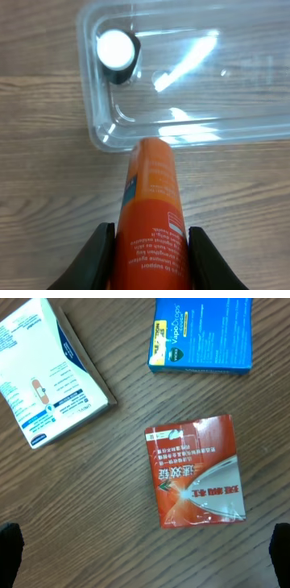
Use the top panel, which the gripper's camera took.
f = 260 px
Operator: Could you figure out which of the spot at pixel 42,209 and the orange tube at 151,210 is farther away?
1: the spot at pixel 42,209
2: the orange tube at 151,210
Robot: 1
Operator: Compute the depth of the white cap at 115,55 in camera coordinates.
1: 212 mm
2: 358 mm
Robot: 1
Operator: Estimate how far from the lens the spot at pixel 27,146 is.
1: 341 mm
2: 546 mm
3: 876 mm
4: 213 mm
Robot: 1
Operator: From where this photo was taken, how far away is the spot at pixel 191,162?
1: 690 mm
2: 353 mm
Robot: 2
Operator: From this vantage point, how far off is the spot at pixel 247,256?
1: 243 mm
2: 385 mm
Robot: 2
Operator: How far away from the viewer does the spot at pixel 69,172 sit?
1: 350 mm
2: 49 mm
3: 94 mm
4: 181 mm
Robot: 1
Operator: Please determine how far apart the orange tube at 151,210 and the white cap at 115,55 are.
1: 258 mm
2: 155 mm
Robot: 2
